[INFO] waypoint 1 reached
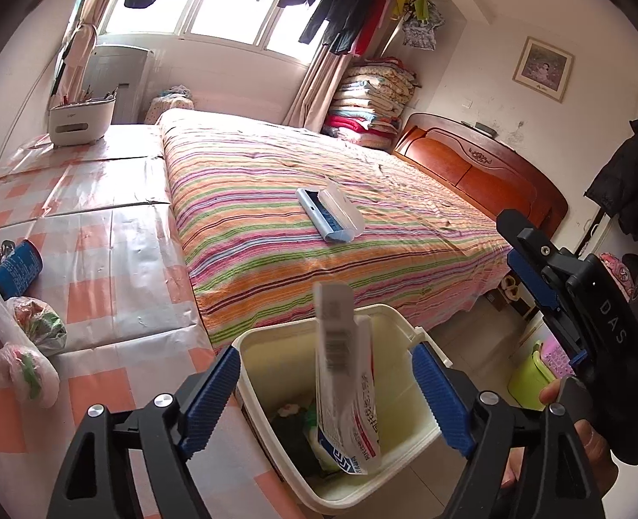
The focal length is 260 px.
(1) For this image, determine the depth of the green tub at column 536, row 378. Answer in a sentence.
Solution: The depth is 76.3 cm.
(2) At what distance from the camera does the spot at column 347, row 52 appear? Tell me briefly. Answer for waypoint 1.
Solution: Approximately 196.8 cm.
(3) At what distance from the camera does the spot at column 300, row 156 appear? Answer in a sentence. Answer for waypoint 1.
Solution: It's 86.0 cm away.
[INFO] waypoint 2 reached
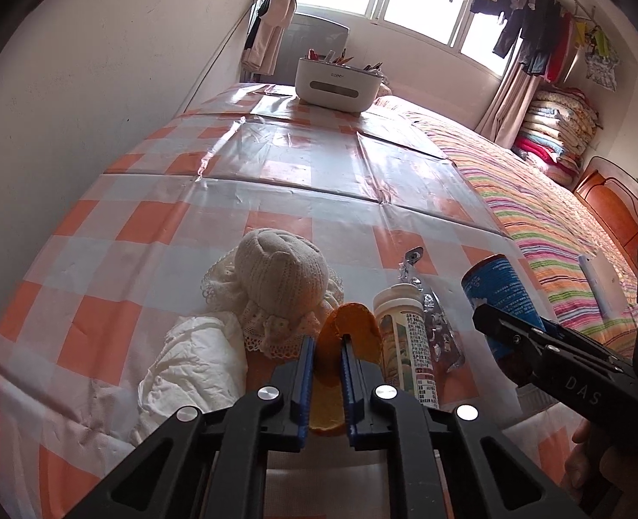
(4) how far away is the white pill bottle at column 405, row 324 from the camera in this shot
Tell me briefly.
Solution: About 14.0 cm from the camera.
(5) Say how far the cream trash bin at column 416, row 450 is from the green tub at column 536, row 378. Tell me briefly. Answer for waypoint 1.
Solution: Looks like 110.2 cm.
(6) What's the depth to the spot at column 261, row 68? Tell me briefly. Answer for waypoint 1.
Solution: Roughly 212.9 cm from the viewpoint.
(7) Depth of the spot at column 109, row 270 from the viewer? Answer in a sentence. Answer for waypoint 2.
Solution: It's 15.1 cm away.
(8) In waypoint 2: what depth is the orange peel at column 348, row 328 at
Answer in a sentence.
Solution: It's 11.2 cm away.
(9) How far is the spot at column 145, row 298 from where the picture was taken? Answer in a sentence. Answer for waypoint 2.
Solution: That's 14.5 cm.
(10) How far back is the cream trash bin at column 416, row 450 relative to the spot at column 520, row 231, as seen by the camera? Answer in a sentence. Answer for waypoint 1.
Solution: Depth difference is 5.8 cm.
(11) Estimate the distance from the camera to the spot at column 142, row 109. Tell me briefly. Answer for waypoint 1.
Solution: Close to 171.3 cm.
